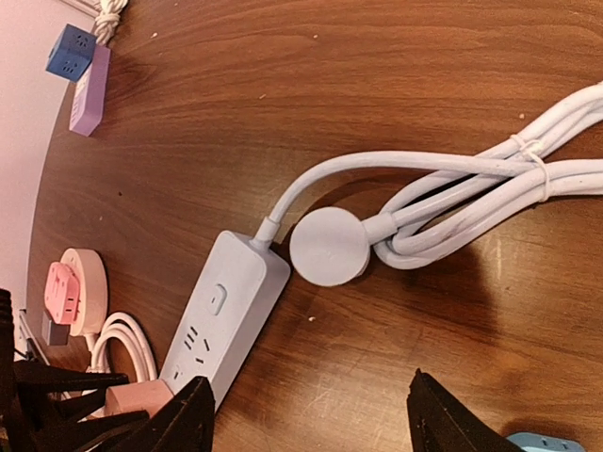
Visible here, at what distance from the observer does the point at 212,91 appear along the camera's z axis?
0.813 feet

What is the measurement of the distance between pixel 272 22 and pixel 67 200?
1.278 feet

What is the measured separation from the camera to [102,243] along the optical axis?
0.310 m

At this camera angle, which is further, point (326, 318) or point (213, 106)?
point (213, 106)

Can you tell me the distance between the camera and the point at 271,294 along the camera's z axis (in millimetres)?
173

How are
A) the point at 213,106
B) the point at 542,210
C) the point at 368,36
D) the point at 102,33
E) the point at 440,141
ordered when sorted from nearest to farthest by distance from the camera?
the point at 542,210
the point at 440,141
the point at 368,36
the point at 213,106
the point at 102,33

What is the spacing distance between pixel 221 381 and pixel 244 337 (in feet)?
0.124

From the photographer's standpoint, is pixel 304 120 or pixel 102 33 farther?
pixel 102 33

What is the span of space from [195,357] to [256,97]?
0.185 metres

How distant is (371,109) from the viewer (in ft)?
0.583

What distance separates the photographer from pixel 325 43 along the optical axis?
0.199m

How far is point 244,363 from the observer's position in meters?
0.198

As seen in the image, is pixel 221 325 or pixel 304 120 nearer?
pixel 221 325

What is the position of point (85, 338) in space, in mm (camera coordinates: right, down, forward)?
(-279, 145, 319)

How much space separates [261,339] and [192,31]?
1.001 ft

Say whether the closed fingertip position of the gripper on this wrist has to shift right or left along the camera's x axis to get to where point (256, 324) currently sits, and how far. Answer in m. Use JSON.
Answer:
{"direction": "left", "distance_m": 0.030}

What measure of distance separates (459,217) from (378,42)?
125 mm

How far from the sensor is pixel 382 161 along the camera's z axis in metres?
0.153

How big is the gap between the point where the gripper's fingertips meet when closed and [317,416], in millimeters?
98

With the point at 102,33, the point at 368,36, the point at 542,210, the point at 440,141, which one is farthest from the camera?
the point at 102,33

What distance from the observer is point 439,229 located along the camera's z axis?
0.138m

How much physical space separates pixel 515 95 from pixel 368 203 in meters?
0.105

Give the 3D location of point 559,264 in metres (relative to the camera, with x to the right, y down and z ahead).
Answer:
(0.123, 0.019, 0.120)

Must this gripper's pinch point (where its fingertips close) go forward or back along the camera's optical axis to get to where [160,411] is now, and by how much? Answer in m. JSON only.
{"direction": "back", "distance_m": 0.025}

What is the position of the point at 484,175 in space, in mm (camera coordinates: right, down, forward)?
(85, -23, 135)

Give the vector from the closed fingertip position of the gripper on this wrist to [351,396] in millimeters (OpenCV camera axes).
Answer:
(24, 43, 69)

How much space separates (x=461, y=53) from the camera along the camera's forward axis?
0.154 meters
